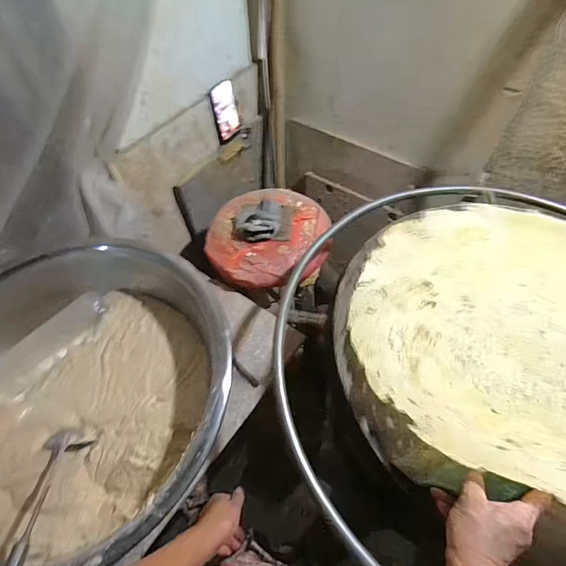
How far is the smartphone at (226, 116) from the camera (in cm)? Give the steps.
Edge pixels: (218, 82), (231, 139)
True size parallel to the image plane ≈ 16.9 cm
Size in pixels = √((231 - 218)² + (139 - 82)²) = 58 px
Focal length ≈ 360 px
Distance from the camera = focal length · true size / size in pixels = 360 · 16.9 / 58 = 104.9 cm
